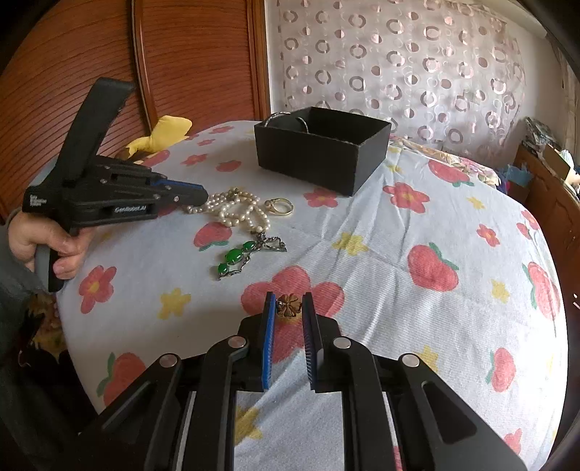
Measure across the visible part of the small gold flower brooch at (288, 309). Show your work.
Real size ≈ 1.4 cm
Opposite edges: (288, 294), (289, 318)
Size in pixels = √((289 - 288)² + (318 - 294)²) = 24 px
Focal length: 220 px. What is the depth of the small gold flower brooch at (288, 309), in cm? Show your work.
Distance = focal length · real size / size in pixels = 220 · 1.4 / 24 = 12.8 cm
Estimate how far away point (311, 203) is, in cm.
21.1
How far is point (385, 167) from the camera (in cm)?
26.4
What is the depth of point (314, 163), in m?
0.216
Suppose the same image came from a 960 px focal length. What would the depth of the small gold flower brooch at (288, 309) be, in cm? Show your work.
Distance = focal length · real size / size in pixels = 960 · 1.4 / 24 = 56.0 cm
